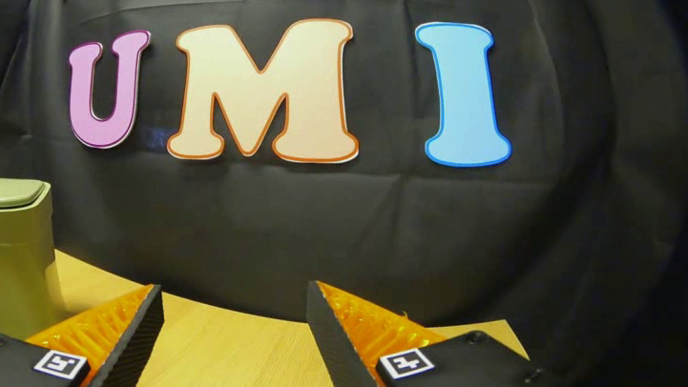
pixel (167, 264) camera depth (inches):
22.3
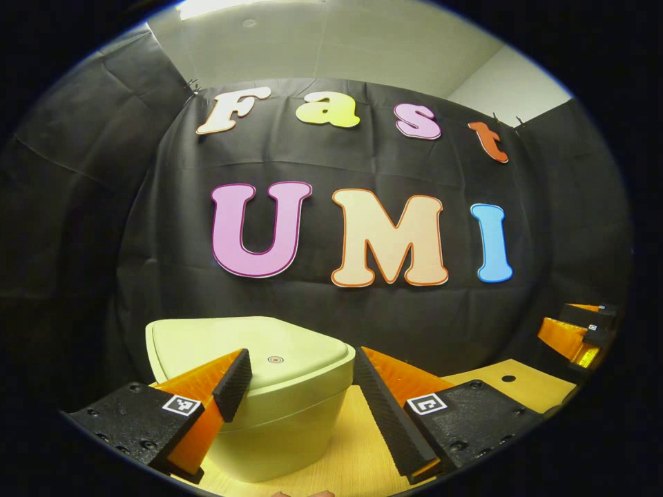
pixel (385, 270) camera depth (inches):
22.5
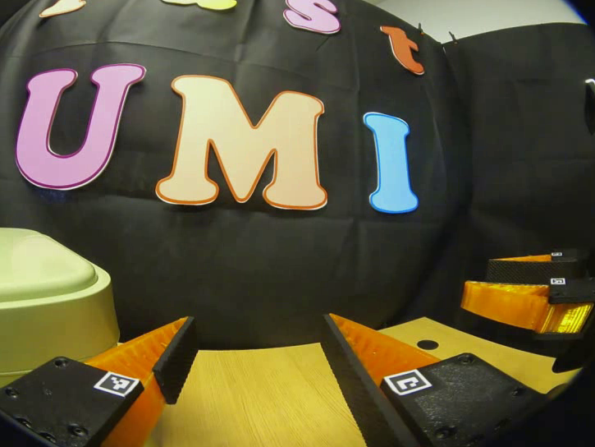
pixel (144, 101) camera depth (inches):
15.0
